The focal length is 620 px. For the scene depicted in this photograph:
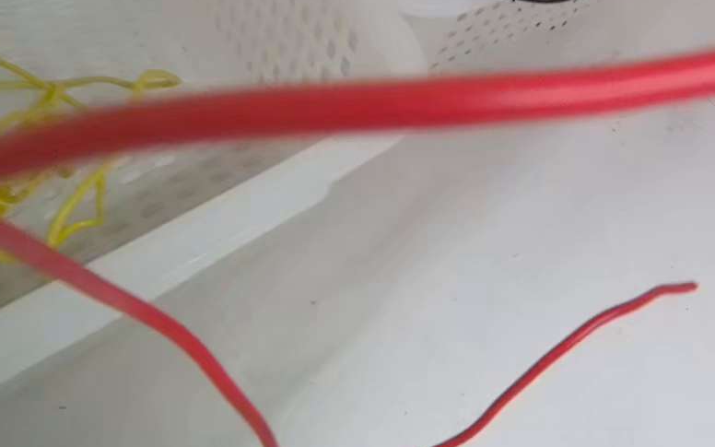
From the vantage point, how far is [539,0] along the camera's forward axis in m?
0.240

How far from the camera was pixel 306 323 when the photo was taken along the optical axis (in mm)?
294

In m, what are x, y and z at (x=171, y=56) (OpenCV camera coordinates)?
(-0.091, -0.082, 0.352)

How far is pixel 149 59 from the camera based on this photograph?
0.350m

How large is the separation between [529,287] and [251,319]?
5.14 inches

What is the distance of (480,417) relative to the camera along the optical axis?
27.4cm

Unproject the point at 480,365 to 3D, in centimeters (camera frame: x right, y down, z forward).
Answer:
(5.8, 6.1, 28.5)

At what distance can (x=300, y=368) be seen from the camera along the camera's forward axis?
285 mm

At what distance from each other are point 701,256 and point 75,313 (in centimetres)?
29.0

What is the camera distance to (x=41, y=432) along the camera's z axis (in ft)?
0.899

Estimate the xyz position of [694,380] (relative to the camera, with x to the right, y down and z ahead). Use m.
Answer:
(0.167, 0.074, 0.281)

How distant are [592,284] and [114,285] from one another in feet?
0.714

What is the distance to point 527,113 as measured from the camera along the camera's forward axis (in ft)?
0.193

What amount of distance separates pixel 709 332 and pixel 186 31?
0.316 metres

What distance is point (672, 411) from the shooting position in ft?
0.902

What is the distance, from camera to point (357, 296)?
0.981 ft
